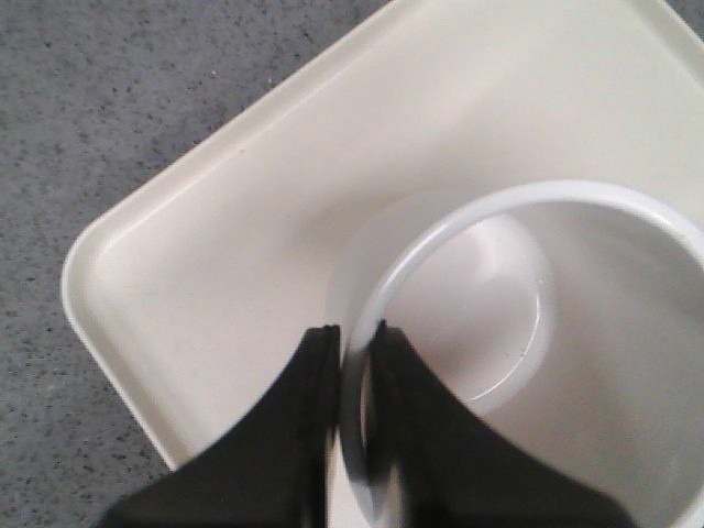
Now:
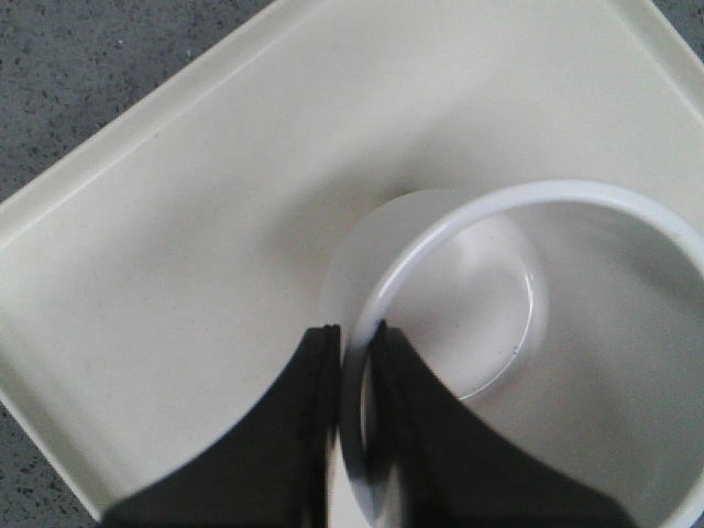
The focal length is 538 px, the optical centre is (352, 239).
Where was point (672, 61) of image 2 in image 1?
out of view
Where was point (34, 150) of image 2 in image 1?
[140, 163]
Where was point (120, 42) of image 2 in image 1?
[213, 73]
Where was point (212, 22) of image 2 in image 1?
[291, 55]
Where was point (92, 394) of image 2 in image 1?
[180, 373]
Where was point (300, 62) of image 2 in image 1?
[366, 87]
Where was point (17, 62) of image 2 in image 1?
[128, 90]
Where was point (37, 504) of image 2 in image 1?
[129, 469]
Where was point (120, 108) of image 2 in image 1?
[212, 128]
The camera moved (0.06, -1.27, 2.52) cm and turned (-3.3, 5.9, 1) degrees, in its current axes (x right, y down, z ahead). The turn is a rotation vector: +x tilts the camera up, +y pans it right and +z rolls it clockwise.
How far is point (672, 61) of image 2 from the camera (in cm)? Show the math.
Match in image 1: out of view, so can't triangulate
Depth ~ 23.7 cm
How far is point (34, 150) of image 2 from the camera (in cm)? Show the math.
Match in image 1: (140, 163)
Lens distortion: small
Corrected for the turn = (140, 163) rotated by (3.3, -5.9, -1) degrees = (69, 131)
Disparity in x = 69 - 34 = 35 px
Pixels from centre = 69 - 352 = -283 px
Depth = (focal length * move right - pixels from centre * move ahead) / disparity = (538 * 0.06 - (-283) * 2.52) / 35 = (32.28 - (-713.16)) / 35 = 745.44 / 35 = 21.3 cm
